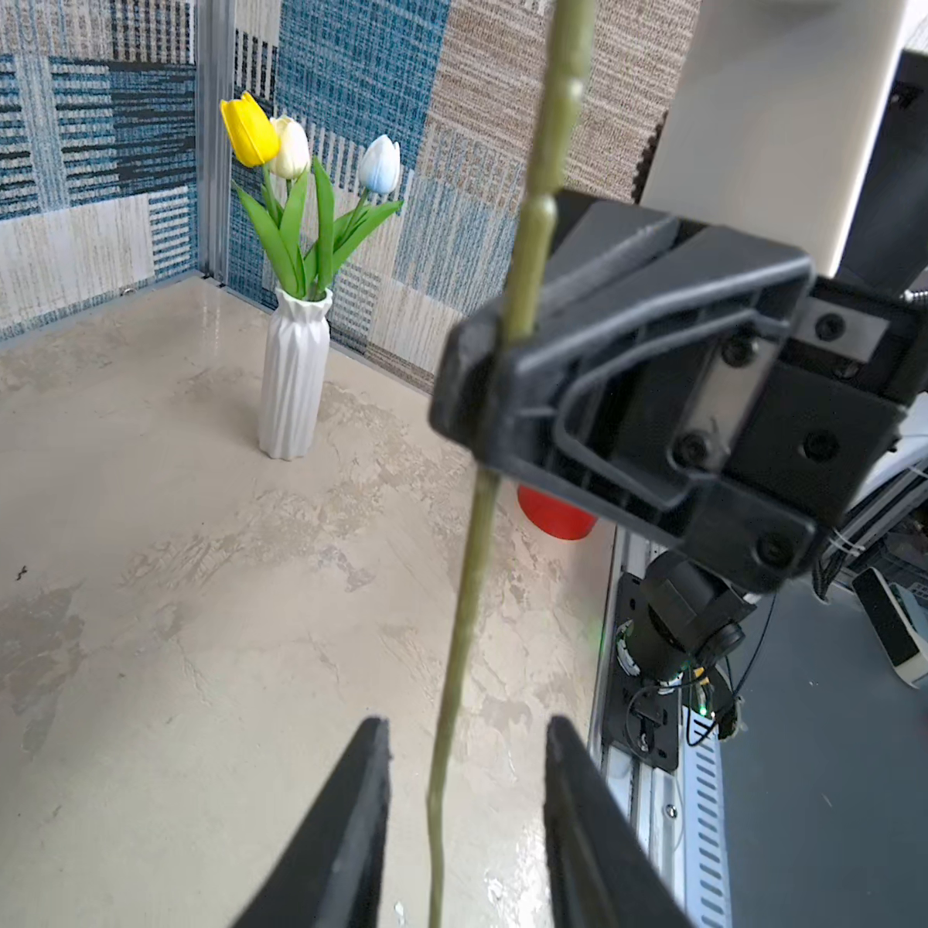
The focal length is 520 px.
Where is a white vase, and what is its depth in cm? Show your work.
Position in the image: (297, 346)
Endpoints: (262, 371), (322, 377)
Span in the image = √((322 − 262)² + (377 − 371)²) = 60 px
Physical span ≈ 5.8 cm
Depth = focal length × physical span ÷ span in the image = 520 × 5.8 ÷ 60 = 50.3 cm
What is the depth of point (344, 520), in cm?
55.0
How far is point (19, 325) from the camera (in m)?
0.607
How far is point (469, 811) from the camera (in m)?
0.390
